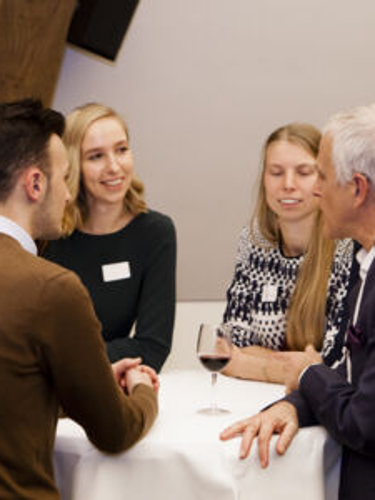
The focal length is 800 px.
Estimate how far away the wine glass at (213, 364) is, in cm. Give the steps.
Edges: (212, 324), (214, 416)
Actual size ~ 22.8 cm
Size in pixels = sqrt((214 - 212)**2 + (416 - 324)**2) = 92 px
Distance = focal length * actual size / size in pixels = 800 * 22.8 / 92 = 198.3 cm
